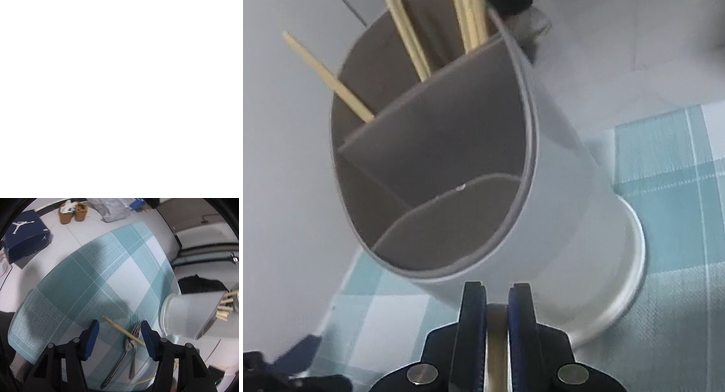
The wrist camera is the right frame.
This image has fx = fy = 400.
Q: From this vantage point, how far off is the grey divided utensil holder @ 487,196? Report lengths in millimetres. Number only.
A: 152
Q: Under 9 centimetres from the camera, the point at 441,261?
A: No.
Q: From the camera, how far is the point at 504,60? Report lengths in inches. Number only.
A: 6.1
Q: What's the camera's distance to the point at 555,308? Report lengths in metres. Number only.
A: 0.181
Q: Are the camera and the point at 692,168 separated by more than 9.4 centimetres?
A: Yes.
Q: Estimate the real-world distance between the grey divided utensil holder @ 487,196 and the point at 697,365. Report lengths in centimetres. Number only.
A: 13.0
